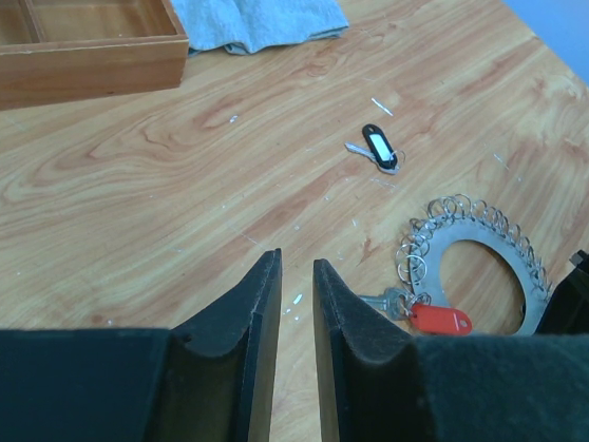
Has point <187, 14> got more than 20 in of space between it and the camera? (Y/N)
N
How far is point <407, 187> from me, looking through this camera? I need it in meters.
About 0.370 m
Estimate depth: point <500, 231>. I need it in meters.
About 0.382 m
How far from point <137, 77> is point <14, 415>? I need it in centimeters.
About 30.2 cm
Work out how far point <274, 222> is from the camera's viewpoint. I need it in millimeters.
About 305 mm
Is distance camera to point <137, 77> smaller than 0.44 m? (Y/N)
Y
